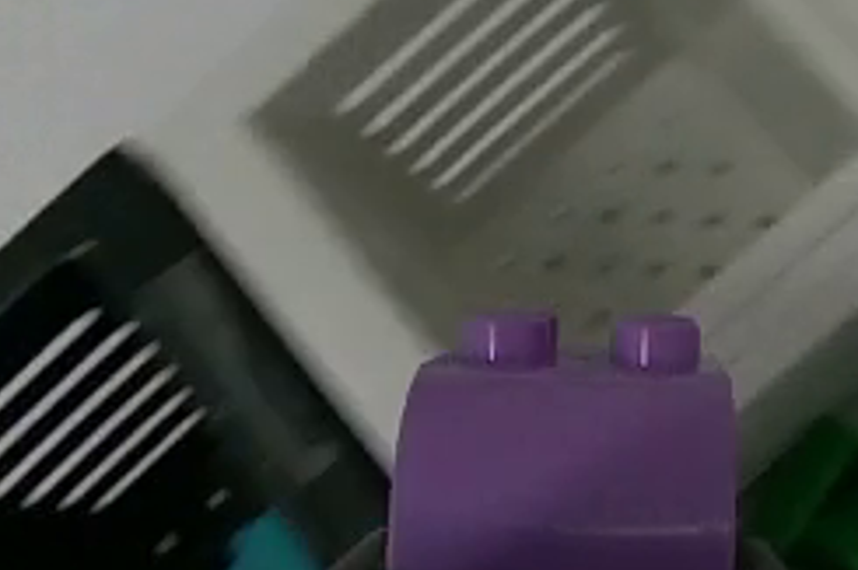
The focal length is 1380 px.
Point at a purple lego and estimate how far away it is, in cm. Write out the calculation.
Pixel: (562, 543)
Endpoints: (390, 518), (737, 527)
Apparent size = √((737 - 390)² + (527 - 518)²) = 347 px
Physical size ≈ 3.2 cm
Depth = focal length · physical size / apparent size = 1380 · 3.2 / 347 = 12.7 cm
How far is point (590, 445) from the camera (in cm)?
13.0
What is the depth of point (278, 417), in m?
0.223
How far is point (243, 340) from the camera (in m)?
0.226
